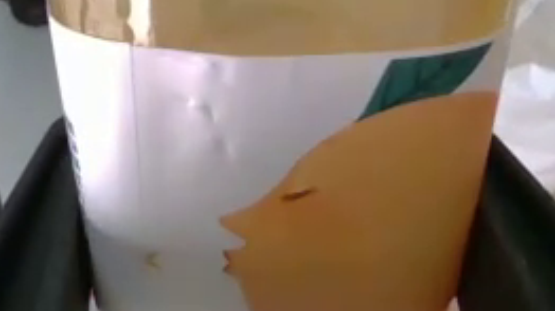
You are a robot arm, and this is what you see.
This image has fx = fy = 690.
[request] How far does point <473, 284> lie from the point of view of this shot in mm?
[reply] 102 millimetres
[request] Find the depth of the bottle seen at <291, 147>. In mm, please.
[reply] 76 millimetres
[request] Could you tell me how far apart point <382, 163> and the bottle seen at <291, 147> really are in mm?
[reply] 11 millimetres
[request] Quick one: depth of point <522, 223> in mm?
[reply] 96 millimetres
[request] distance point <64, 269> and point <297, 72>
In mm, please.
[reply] 40 millimetres
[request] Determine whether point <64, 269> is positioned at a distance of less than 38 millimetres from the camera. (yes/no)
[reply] no
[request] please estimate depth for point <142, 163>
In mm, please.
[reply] 80 millimetres
